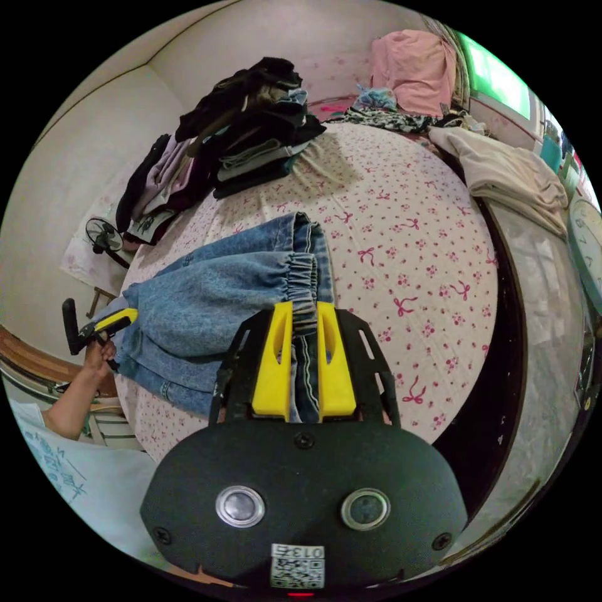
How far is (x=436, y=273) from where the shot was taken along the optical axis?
0.761ft

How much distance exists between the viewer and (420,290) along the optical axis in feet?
0.766

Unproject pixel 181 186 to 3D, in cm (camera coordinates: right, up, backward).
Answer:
(-47.7, 47.2, -49.8)

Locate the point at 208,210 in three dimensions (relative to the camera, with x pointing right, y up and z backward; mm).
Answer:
(-349, 356, -541)

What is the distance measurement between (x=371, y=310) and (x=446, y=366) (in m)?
0.138

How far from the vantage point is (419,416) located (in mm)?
178

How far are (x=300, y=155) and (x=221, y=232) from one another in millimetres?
391

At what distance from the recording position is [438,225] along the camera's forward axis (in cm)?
25.5

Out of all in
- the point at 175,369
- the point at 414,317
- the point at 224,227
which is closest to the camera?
the point at 414,317

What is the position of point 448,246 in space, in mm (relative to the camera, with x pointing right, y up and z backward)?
(258, 107, -237)

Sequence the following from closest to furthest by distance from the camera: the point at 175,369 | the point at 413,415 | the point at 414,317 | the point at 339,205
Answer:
the point at 413,415, the point at 414,317, the point at 175,369, the point at 339,205

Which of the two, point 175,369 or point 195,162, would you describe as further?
point 195,162

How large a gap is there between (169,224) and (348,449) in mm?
985

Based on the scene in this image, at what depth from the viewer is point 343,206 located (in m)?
0.337

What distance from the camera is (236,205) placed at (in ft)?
1.572

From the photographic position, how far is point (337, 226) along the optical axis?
0.322 m

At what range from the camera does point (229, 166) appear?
43.2 cm

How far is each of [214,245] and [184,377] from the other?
0.284 metres

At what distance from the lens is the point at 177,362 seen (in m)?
0.284

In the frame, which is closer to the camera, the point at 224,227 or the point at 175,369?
the point at 175,369

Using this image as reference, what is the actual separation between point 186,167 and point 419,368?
3.148 ft

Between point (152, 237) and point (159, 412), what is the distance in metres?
0.702

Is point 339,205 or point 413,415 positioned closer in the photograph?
point 413,415
